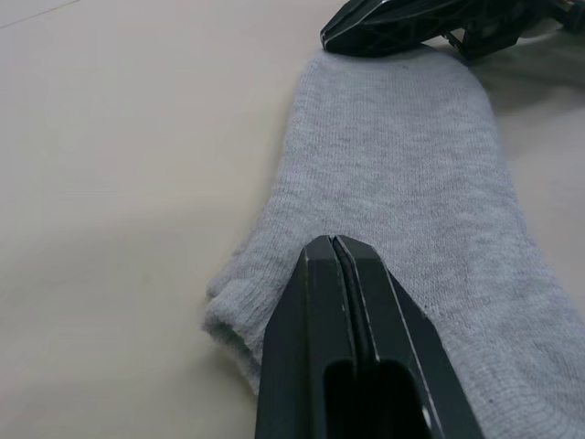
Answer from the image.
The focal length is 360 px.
Of the surface at 249,295 and the surface at 461,73, nearest the camera position is the surface at 249,295.
Seen from the camera, the surface at 276,177 lies at a depth of 12 centimetres.
Between the surface at 420,24 and the surface at 174,369, the one that lies farther from the camera is the surface at 420,24.
The 3D distance between the surface at 461,73 and the surface at 526,406 comes to 13 centimetres.
The estimated distance from the surface at 276,177 to the surface at 530,37 is 15 centimetres.
